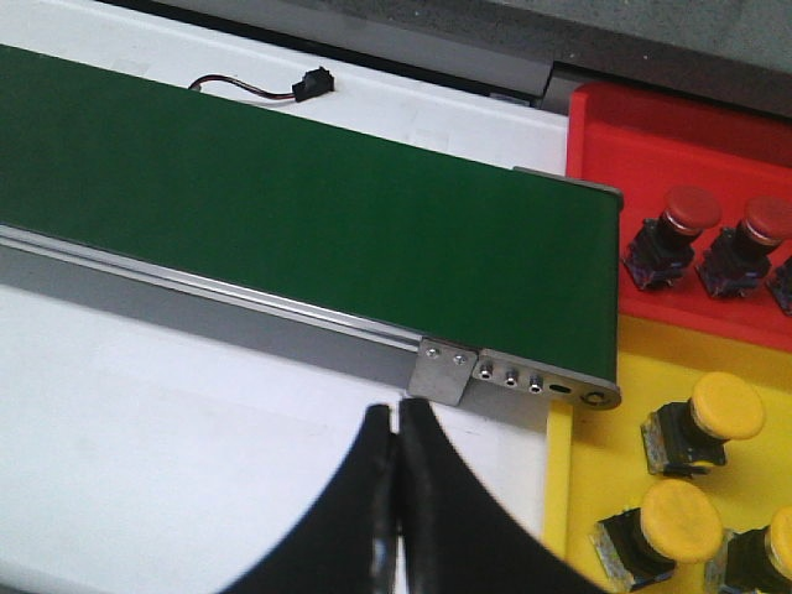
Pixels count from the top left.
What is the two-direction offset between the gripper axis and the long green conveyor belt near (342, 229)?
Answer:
left 33 millimetres and down 31 millimetres
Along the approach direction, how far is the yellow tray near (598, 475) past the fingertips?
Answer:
210 millimetres
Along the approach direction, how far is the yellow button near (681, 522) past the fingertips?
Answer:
131 millimetres
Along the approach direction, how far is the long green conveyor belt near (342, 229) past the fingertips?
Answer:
272 millimetres
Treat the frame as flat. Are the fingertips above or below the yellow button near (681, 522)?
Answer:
above
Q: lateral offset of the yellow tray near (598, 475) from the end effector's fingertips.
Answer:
right 125 millimetres
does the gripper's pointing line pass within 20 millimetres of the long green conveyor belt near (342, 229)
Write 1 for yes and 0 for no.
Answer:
0
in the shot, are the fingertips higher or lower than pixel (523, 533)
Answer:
higher
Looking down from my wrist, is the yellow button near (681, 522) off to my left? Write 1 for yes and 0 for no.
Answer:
0
